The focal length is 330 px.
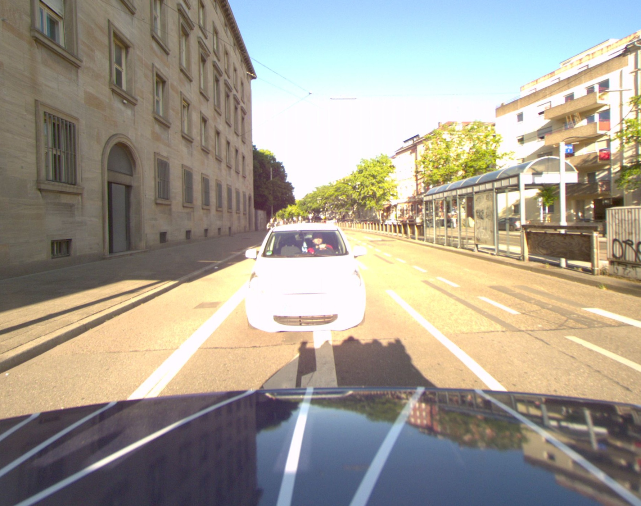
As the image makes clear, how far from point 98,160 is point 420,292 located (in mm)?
11351

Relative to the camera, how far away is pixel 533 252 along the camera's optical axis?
935 cm

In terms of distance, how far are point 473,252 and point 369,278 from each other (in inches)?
248

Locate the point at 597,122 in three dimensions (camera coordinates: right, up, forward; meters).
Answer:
(25.16, 11.94, 29.76)

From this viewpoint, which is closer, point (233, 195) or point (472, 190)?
point (472, 190)

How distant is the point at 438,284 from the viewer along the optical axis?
8109 mm

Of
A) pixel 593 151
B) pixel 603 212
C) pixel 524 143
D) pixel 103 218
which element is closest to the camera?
pixel 103 218

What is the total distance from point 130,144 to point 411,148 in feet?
193

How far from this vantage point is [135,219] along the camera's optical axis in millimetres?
13749

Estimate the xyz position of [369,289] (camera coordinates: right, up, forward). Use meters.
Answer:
(1.13, -0.83, 7.86)

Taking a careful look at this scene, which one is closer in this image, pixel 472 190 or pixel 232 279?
pixel 232 279

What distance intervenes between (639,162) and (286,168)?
49365 millimetres

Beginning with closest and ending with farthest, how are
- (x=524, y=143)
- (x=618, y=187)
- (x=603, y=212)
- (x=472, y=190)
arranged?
(x=472, y=190), (x=618, y=187), (x=603, y=212), (x=524, y=143)

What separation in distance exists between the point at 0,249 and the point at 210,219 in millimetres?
15832

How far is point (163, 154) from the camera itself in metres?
15.9

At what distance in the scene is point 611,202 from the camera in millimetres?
35387

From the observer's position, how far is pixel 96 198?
35.9 ft

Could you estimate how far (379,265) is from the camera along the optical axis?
37.8ft

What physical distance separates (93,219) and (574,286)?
45.1 feet

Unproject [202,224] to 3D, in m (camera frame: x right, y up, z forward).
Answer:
(-8.02, 1.99, 21.77)

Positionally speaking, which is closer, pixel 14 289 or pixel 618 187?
pixel 14 289

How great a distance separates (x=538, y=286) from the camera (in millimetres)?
7611

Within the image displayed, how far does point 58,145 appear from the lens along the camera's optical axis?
963cm
